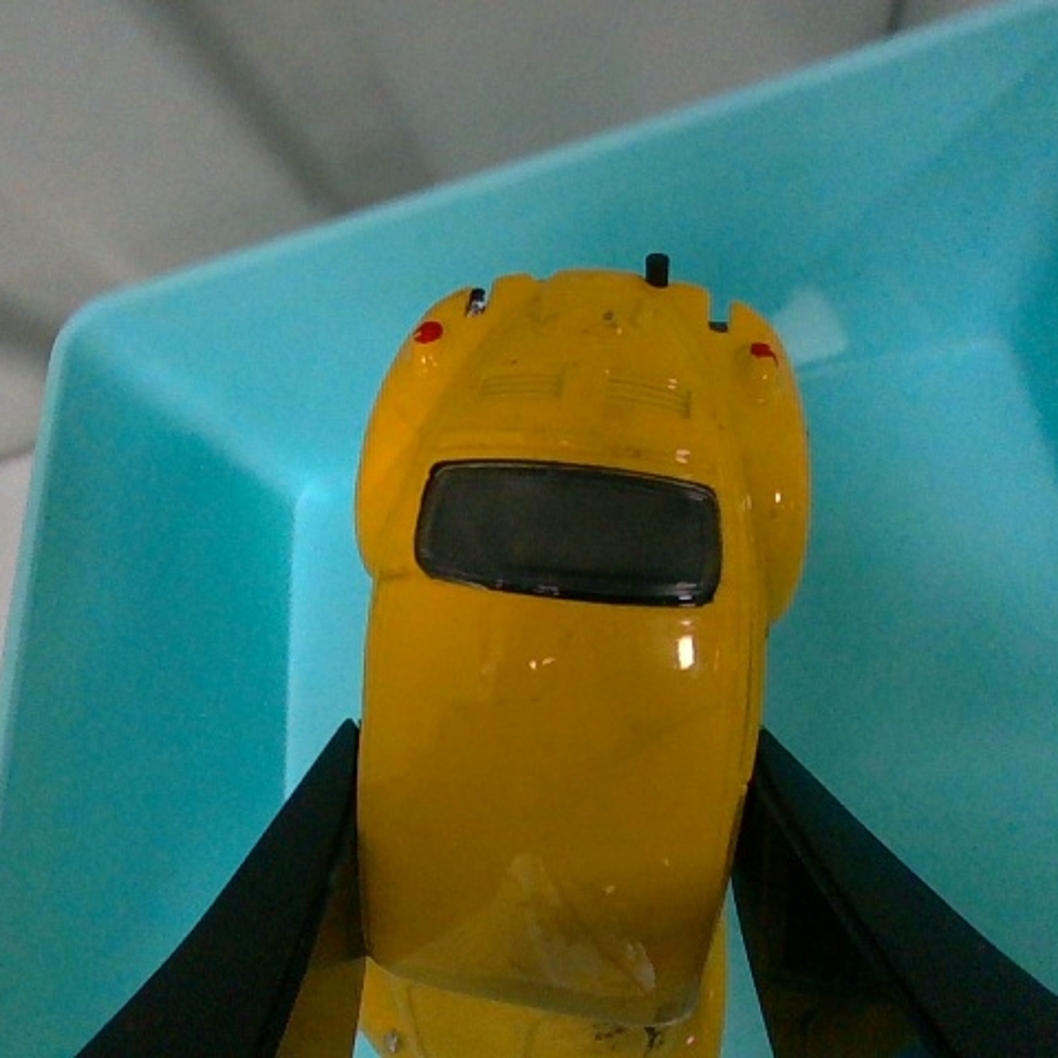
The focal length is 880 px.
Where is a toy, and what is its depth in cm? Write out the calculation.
Location: (587, 463)
Endpoints: (366, 655), (763, 655)
Size in pixels = 763 − 366 = 397 px
Real size ≈ 3.6 cm
Depth = focal length × real size / size in pixels = 880 × 3.6 / 397 = 8.0 cm
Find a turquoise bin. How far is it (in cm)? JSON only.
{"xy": [933, 199], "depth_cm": 18.5}
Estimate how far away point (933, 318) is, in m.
0.227
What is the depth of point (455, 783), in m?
0.076
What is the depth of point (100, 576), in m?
0.211
